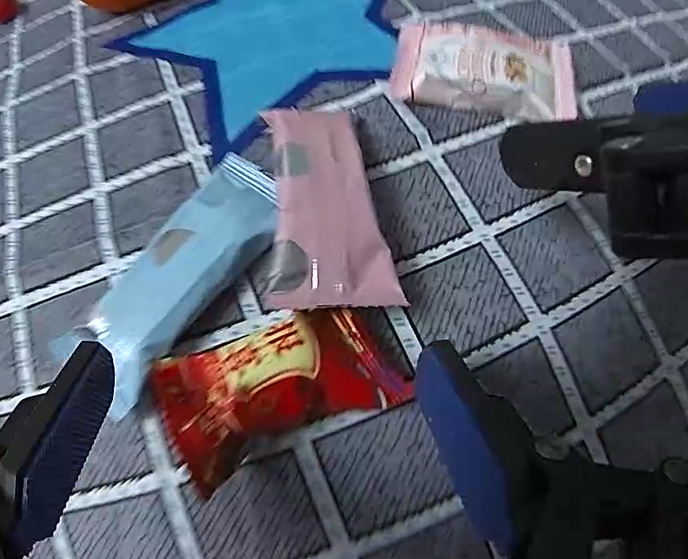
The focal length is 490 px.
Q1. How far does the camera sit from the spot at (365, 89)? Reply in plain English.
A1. 19.5 centimetres from the camera.

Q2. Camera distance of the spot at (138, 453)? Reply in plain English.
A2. I'd estimate 13.5 centimetres.

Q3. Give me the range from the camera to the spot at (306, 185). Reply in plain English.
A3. About 14.9 centimetres from the camera.

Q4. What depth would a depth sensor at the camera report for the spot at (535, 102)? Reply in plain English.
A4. It's 17.2 centimetres away.

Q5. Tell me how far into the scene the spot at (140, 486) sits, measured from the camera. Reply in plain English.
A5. Maybe 13.0 centimetres.

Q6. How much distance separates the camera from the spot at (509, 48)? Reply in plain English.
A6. Its depth is about 18.2 centimetres.

